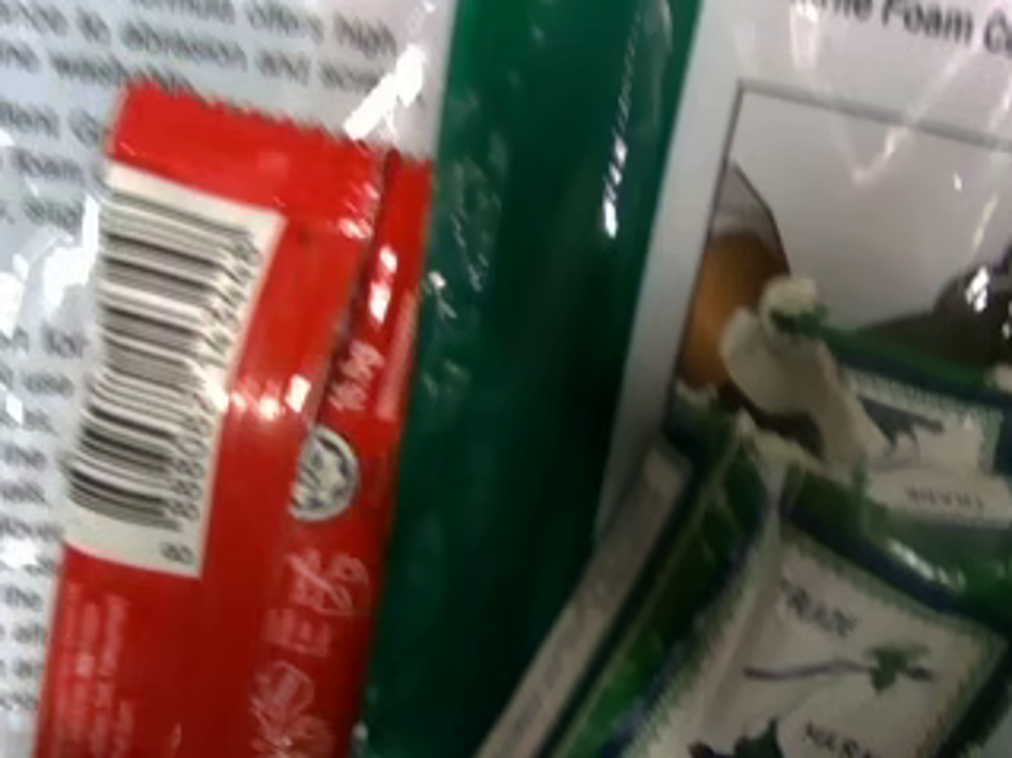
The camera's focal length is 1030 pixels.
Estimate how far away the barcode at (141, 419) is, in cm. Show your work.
Actual size: about 3.2 cm
Edge pixels: (109, 556), (196, 195)
Size in pixels = sqrt((196 - 109)^2 + (556 - 195)^2) = 371 px
Depth = focal length * actual size / size in pixels = 1030 * 3.2 / 371 = 8.9 cm
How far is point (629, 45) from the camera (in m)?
0.086
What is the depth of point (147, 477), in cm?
8.8
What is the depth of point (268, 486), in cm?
8.8
